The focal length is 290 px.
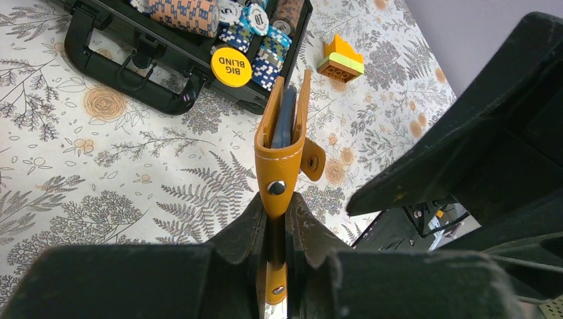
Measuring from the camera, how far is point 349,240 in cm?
44.5

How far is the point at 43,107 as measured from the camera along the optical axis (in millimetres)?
282

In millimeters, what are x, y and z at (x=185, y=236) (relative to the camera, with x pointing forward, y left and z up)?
(324, 111, -84)

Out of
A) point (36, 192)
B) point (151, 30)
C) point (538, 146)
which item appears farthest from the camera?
point (151, 30)

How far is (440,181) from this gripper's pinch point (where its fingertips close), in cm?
8.9

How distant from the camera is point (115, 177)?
301 millimetres

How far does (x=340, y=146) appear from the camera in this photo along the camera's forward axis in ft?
1.575

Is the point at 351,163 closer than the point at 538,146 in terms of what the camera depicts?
No

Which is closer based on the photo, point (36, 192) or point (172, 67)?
point (36, 192)

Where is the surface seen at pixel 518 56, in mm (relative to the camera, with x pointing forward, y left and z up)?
(125, -104, 47)

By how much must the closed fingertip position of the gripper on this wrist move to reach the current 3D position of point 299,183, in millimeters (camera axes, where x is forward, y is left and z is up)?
(272, -27, -12)

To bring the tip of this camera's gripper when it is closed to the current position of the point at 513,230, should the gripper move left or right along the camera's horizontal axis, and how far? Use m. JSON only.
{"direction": "right", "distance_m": 0.088}

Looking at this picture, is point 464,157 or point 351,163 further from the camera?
point 351,163

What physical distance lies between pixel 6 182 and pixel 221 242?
293 mm

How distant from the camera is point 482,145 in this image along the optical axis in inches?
5.68

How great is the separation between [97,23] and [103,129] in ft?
0.354

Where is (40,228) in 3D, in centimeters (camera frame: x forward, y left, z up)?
(26.1, 22.4, -6.1)

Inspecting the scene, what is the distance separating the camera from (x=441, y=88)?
70.2cm

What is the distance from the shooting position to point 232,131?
38.4 cm

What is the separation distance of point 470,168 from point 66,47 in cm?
37.0

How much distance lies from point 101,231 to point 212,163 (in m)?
0.138

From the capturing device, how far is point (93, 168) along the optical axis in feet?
0.960

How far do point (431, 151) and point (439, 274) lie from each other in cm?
11.6

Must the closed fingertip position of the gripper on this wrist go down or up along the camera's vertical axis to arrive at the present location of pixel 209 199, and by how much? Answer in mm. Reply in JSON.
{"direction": "down", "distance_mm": 26}

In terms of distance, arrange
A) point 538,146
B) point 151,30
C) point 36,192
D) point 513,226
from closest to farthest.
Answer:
point 513,226
point 538,146
point 36,192
point 151,30

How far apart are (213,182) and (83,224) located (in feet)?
0.454

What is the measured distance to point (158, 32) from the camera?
30.6 cm
